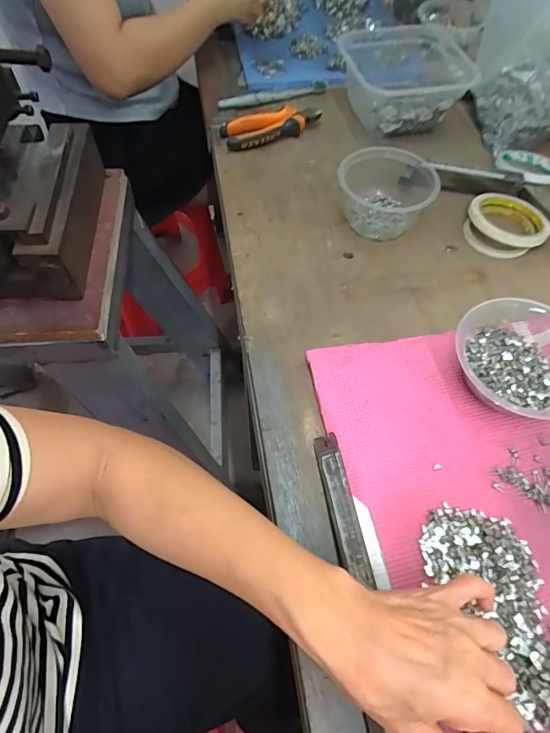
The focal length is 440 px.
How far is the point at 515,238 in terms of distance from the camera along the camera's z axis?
52.0cm

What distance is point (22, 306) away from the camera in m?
0.523

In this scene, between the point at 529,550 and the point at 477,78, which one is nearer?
the point at 529,550

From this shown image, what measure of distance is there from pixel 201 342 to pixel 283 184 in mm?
571

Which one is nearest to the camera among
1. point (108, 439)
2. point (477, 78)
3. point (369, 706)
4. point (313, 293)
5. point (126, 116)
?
point (369, 706)

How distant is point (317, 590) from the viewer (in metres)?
0.273

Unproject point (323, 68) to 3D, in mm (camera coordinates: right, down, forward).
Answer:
(78, -481, 708)

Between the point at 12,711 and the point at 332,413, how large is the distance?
30.4 centimetres

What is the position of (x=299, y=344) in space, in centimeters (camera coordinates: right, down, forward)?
(2.6, -2.3, 45.8)

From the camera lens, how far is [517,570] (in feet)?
1.099

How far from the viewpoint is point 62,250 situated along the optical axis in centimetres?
47.1

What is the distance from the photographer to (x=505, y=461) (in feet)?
1.268

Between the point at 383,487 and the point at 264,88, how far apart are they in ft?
2.014

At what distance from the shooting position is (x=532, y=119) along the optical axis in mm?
601

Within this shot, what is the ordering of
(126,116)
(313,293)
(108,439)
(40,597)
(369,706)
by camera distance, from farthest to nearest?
(126,116) > (313,293) > (40,597) > (108,439) > (369,706)

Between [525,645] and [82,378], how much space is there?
540 mm

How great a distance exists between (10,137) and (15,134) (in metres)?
0.015

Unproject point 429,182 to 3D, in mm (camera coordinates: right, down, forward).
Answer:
(196, -233, 557)

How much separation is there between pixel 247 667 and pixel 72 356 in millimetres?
425

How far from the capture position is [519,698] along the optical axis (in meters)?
0.295

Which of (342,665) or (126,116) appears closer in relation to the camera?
(342,665)

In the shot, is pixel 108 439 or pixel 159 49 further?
pixel 159 49

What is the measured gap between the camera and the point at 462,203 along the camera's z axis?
1.851 feet
